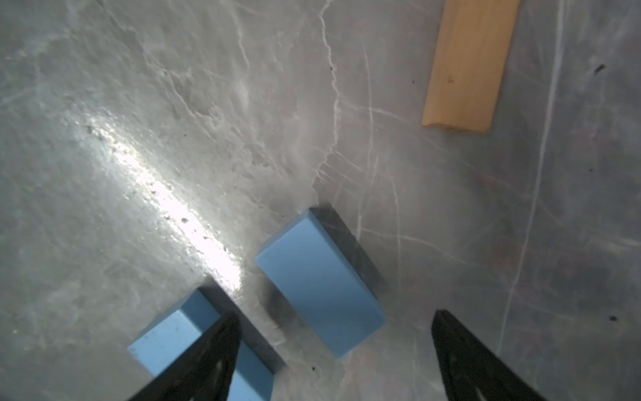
- For this image, determine the depth of the blue block at (321, 281).
(A) 2.2 inches (B) 1.2 inches (C) 3.8 inches (D) 0.7 inches
- C
- How far into the scene is the point at (563, 161), counting from the camera?
(A) 2.2 inches (B) 4.7 inches
- B
- what is distance of the tan block at (468, 65) to the camera
(A) 2.1 inches (B) 3.6 inches (C) 10.6 inches (D) 6.2 inches
- B
